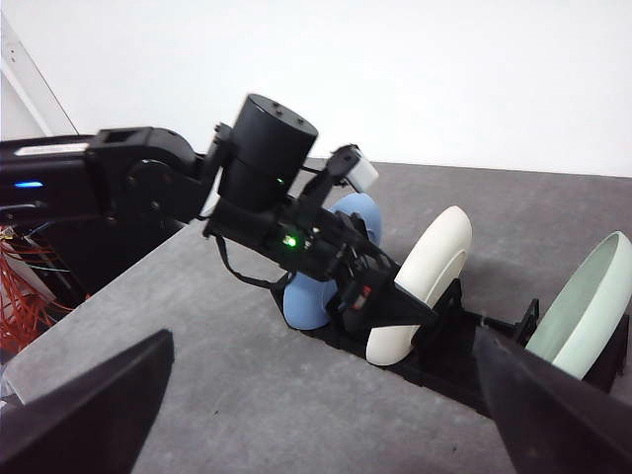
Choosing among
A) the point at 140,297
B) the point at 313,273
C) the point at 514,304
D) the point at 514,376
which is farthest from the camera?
the point at 140,297

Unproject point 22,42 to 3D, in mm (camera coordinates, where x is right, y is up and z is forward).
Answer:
(-1236, 788, 1821)

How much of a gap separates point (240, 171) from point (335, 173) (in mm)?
77

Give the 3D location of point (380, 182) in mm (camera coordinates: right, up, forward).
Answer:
(117, 112, 933)

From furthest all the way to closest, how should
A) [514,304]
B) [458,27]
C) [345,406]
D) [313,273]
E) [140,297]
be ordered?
[140,297]
[458,27]
[514,304]
[345,406]
[313,273]

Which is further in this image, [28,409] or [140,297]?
[140,297]

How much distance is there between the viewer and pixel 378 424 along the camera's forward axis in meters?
0.496

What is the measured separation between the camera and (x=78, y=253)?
5.664 ft

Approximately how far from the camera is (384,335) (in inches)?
17.38

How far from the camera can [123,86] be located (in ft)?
4.989

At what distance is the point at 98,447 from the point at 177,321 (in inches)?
28.04

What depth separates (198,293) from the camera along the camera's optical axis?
0.808 meters

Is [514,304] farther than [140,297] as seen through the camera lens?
No

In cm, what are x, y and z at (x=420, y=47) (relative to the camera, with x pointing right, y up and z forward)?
(16.8, 33.0, 78.8)

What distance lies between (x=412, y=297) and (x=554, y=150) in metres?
0.522

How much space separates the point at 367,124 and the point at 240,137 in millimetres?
674

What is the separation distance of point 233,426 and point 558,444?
527mm

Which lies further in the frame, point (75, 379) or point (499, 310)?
point (499, 310)

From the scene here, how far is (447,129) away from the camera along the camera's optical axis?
0.855 meters

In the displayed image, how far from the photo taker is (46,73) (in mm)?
1849

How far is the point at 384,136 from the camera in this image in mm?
960

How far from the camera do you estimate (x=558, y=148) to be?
747 mm

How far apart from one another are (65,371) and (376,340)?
0.575 m
